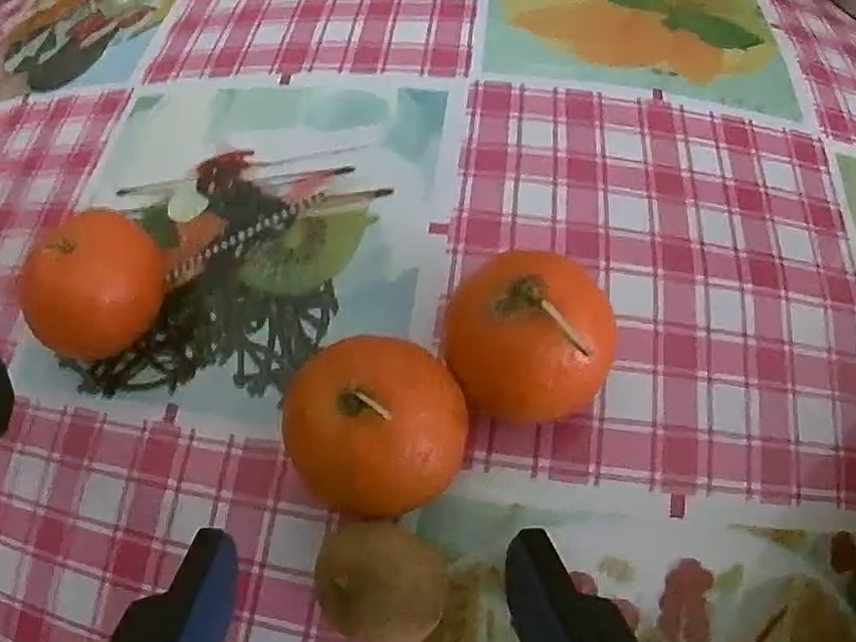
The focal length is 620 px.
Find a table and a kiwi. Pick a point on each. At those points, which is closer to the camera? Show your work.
Table: pixel (651, 218), depth ≈ 15.1 cm
Kiwi: pixel (382, 585), depth ≈ 10.8 cm
Compare the depths: 10.8 < 15.1
Closer: kiwi
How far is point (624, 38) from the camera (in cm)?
17.7
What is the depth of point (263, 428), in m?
0.146
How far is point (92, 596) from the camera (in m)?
0.135
